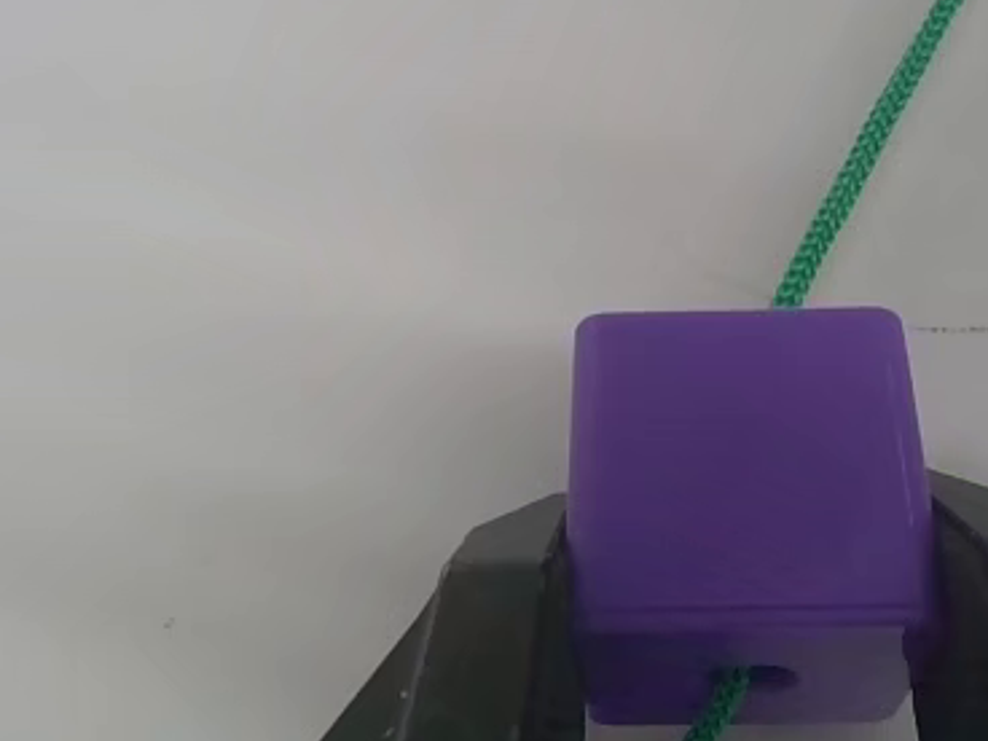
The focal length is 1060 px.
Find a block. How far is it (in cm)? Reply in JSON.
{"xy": [747, 492], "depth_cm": 8.3}
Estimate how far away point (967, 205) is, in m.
0.114
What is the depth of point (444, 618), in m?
0.072
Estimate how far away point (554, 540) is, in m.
0.081
